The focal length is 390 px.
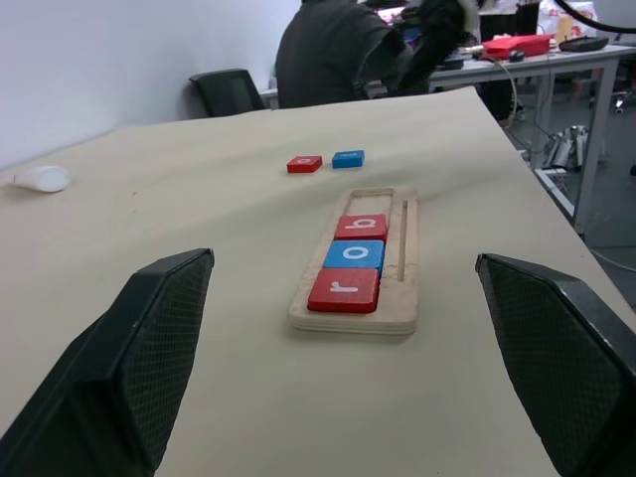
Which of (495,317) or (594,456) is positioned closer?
(594,456)

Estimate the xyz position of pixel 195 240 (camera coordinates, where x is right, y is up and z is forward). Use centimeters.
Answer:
(-9.3, 0.1, 29.7)

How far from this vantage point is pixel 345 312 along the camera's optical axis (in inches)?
7.43

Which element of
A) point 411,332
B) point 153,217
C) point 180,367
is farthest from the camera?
point 153,217

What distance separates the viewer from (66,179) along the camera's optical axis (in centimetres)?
51.0

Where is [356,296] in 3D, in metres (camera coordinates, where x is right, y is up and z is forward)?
(0.019, -0.027, 0.191)

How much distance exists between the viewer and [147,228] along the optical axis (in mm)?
339

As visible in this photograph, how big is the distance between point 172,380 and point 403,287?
143 millimetres

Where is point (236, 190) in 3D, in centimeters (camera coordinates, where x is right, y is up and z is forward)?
(-8.3, 5.3, 39.9)

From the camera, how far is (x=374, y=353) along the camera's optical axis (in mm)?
168

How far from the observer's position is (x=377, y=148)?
1.499 feet

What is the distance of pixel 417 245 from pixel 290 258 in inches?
3.16

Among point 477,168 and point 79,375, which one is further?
point 477,168

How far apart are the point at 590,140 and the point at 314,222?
113.3cm

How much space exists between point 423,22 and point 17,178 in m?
0.510

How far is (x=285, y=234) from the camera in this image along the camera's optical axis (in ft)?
0.933

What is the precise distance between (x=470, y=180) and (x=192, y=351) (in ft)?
0.990

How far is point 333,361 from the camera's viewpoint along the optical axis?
0.546 feet

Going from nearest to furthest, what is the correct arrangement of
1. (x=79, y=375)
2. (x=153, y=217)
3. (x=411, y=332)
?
1. (x=79, y=375)
2. (x=411, y=332)
3. (x=153, y=217)

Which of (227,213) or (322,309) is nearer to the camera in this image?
(322,309)

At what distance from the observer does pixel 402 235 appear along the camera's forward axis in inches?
9.94

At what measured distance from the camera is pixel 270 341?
18.3 cm
